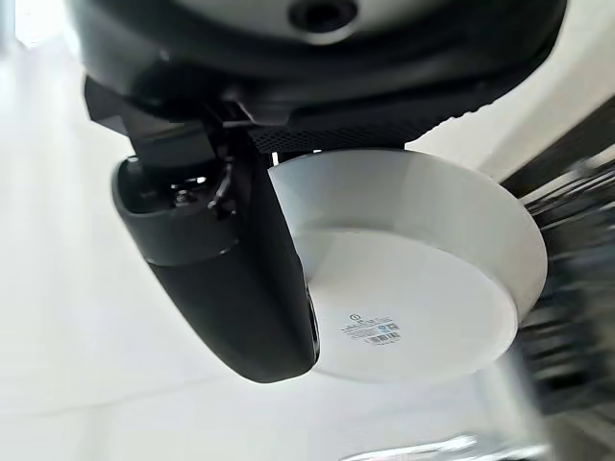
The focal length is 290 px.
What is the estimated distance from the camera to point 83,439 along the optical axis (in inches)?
21.19

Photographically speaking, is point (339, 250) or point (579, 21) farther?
point (579, 21)

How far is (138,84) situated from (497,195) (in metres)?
0.102

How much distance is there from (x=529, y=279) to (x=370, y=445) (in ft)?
1.470

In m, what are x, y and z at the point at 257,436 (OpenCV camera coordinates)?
(-0.080, 0.327, 0.475)

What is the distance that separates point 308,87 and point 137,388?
0.652m

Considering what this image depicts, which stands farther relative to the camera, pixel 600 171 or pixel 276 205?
pixel 600 171

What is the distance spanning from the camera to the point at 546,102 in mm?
153

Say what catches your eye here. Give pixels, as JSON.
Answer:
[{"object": "dish", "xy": [413, 279]}]

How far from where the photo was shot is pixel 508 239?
9.4 cm

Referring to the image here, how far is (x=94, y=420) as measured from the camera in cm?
54.0

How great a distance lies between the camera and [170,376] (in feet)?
1.715

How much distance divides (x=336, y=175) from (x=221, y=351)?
59 mm

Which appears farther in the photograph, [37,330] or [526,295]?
[37,330]

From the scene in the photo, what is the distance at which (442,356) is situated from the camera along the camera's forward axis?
0.123m

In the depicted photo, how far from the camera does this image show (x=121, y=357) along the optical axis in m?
0.546

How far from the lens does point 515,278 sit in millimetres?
95

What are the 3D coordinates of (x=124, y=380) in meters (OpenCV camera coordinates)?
(-0.339, 0.267, 0.540)
